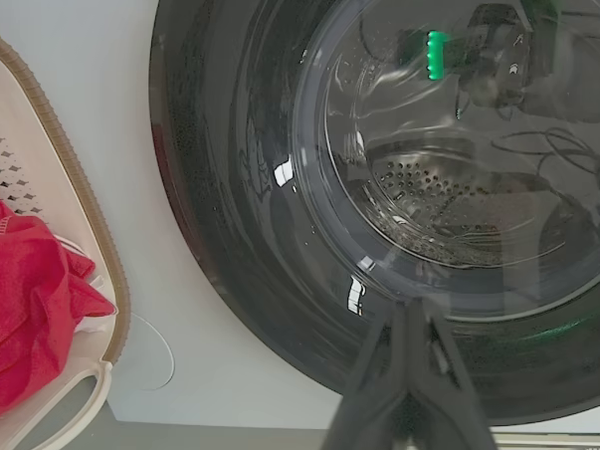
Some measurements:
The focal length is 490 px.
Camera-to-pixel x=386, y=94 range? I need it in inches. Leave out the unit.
14.2
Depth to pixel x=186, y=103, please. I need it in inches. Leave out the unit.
14.4
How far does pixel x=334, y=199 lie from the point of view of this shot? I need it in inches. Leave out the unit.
16.3
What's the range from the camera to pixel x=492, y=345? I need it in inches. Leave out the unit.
14.9
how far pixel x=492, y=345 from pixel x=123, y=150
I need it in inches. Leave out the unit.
13.4
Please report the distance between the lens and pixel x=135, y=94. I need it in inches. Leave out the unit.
16.2
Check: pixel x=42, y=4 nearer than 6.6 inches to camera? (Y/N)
N
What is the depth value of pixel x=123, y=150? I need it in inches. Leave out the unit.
17.3
